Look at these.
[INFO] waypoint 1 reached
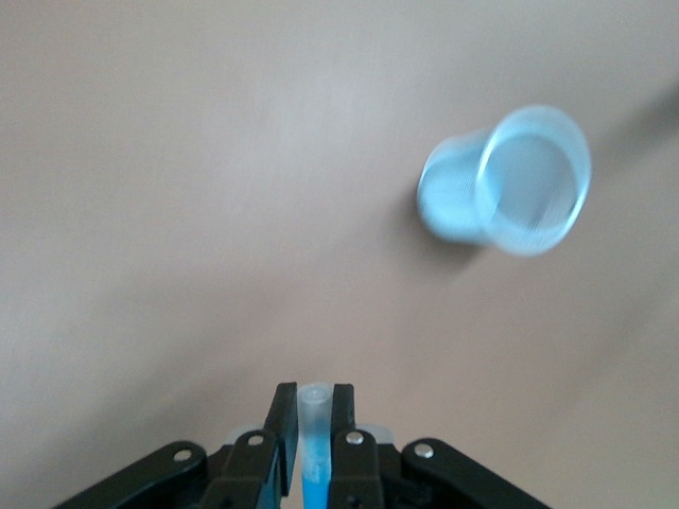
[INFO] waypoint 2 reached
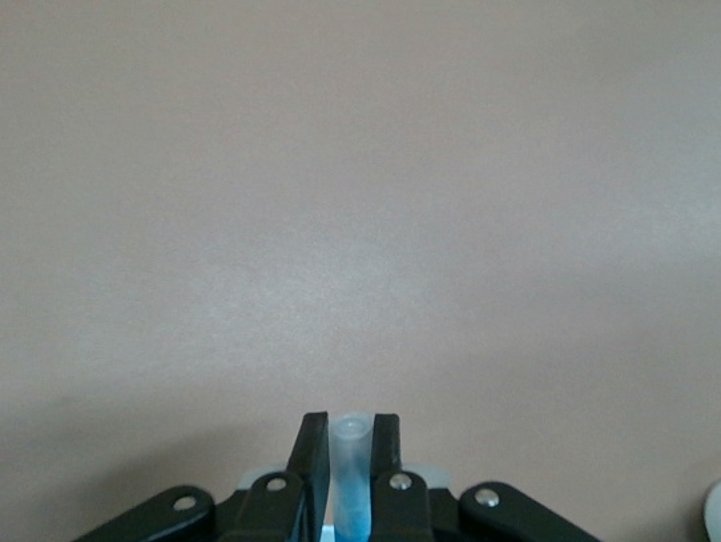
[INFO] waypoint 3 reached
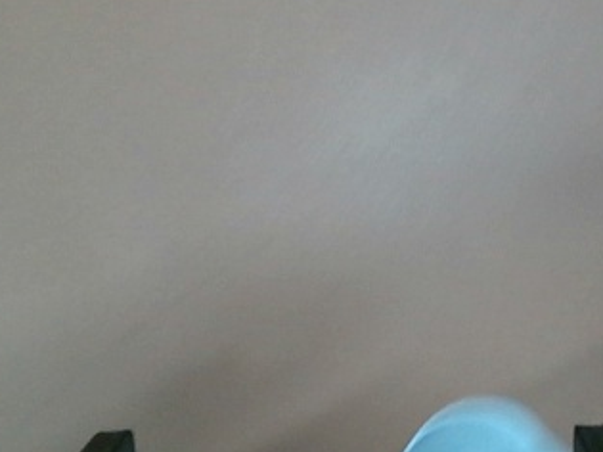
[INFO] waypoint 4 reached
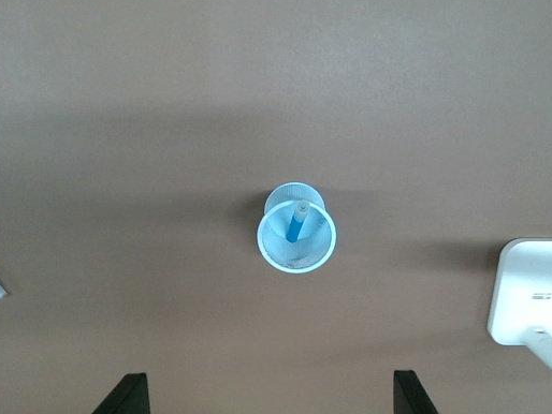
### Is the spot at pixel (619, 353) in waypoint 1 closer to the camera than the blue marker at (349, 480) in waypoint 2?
No.

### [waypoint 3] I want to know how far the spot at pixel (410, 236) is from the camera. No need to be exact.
37 centimeters.

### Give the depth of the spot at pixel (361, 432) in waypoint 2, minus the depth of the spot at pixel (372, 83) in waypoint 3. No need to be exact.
-21 centimeters.

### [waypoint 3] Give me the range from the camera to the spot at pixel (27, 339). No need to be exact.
37 centimeters.

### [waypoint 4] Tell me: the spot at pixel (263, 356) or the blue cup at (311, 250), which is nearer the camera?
The blue cup at (311, 250).

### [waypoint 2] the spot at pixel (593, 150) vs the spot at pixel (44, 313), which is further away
The spot at pixel (593, 150).

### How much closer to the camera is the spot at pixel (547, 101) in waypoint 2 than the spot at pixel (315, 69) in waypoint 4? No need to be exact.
11 centimeters.

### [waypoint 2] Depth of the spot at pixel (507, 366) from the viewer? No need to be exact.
36 centimeters.

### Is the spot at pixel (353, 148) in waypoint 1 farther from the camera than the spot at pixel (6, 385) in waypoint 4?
No.

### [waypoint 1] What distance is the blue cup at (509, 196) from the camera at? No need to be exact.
35 centimeters.

